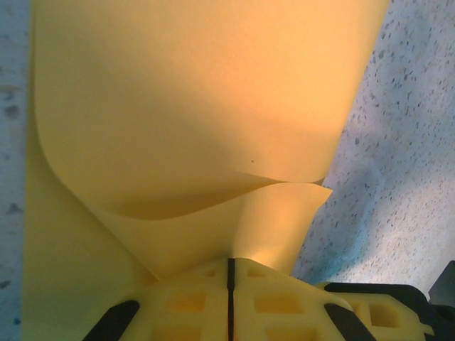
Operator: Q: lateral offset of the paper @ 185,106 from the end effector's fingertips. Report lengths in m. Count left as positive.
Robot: +0.01
